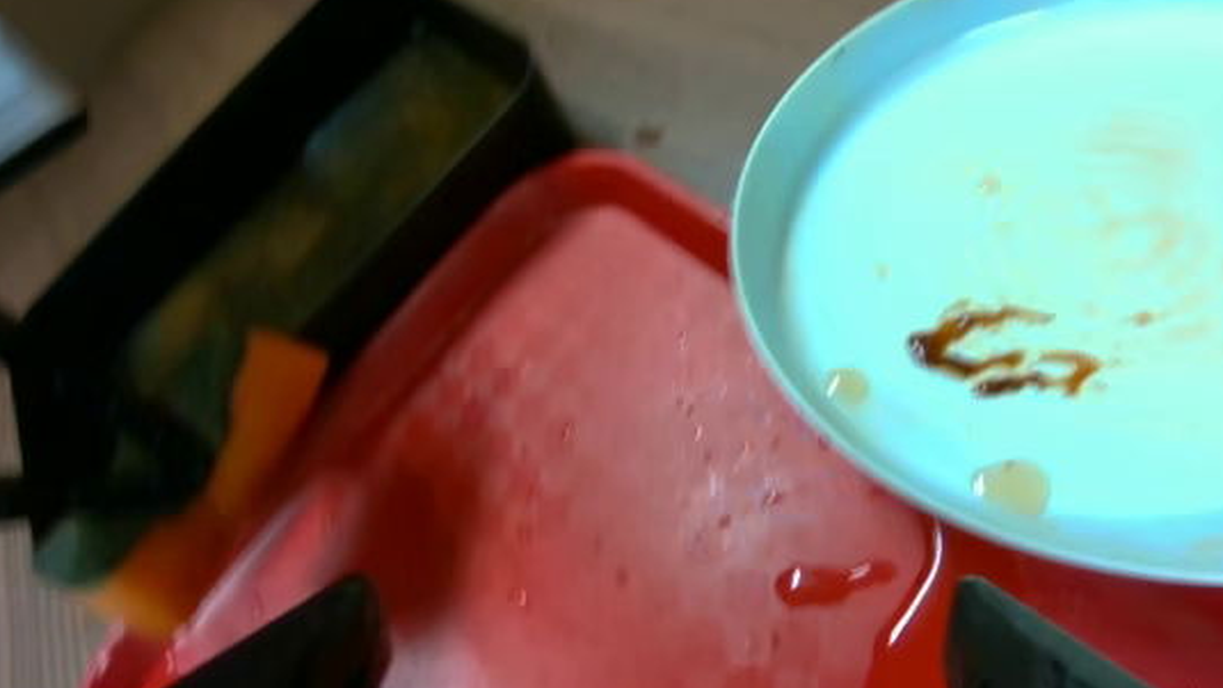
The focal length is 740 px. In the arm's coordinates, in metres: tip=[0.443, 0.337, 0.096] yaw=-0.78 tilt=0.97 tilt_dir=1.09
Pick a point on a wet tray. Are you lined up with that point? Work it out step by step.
Wet tray: pixel (664, 590)
Where the gripper would land if lowered straight down: (829, 664)
Offset right in the image ≈ -0.044 m
Offset up in the image ≈ 0.019 m
Image right, in the arm's axes = (cos(yaw), sin(yaw)) = (cos(-0.78), sin(-0.78)) = (0.711, -0.703)
Image up, in the arm's axes = (-sin(yaw), cos(yaw)) = (0.703, 0.711)
Move = offset right × image right + offset up × image up = -0.044 × (0.711, -0.703) + 0.019 × (0.703, 0.711) = (-0.018, 0.044) m
Target = tip + move = (0.443, 0.337) + (-0.018, 0.044) = (0.425, 0.381) m
Length of the move = √((-0.018)² + 0.044²) = 0.048 m
Lined up (within 0.02 m)? 0.048 ≥ 0.02, so no
